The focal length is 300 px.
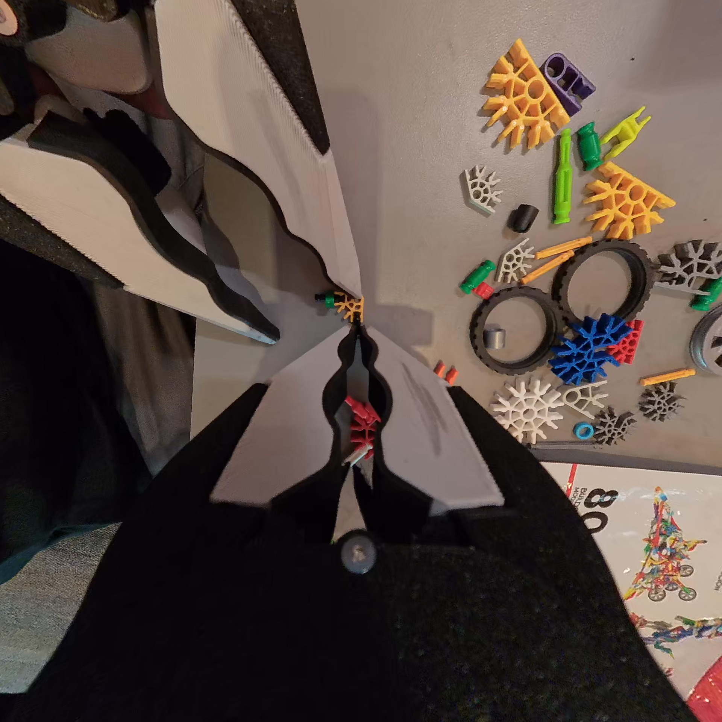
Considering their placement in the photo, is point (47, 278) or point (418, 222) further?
point (47, 278)

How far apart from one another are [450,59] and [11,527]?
35.0 centimetres

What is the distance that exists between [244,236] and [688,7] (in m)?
0.204

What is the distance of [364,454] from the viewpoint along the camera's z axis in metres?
0.170

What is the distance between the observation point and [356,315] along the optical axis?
0.151 metres

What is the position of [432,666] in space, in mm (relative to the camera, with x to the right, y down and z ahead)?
(9, 40, 40)

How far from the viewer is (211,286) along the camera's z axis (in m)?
0.111

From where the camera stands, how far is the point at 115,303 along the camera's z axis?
24.4 cm

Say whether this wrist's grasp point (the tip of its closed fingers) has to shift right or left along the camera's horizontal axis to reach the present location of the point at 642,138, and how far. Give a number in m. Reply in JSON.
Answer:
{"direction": "right", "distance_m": 0.123}

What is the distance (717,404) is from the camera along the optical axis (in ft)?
0.550

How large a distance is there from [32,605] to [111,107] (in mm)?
1804

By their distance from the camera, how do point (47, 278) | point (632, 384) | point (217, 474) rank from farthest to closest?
point (47, 278)
point (632, 384)
point (217, 474)

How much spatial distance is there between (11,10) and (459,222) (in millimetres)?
140

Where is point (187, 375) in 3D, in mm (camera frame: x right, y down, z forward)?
(-150, 12, 261)

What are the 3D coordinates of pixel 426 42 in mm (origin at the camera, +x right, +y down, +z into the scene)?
(27, -130, 124)

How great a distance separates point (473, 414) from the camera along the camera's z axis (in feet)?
0.281

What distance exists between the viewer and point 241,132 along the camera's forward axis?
7.9cm

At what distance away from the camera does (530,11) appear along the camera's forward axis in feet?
0.397

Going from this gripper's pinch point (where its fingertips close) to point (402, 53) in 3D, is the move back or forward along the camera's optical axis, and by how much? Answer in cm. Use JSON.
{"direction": "back", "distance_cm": 2.8}

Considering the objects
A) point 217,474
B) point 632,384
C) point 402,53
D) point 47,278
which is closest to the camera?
point 217,474

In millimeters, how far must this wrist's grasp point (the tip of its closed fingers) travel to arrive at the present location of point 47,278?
235

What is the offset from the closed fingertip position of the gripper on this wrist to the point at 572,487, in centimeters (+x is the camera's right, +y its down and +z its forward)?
(11.6, 8.4, 1.5)

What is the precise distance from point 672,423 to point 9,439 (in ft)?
1.244

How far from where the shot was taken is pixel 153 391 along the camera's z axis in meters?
0.262

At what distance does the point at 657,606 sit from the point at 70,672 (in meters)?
0.306

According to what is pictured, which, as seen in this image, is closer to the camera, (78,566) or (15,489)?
(15,489)

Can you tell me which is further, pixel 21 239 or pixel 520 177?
pixel 520 177
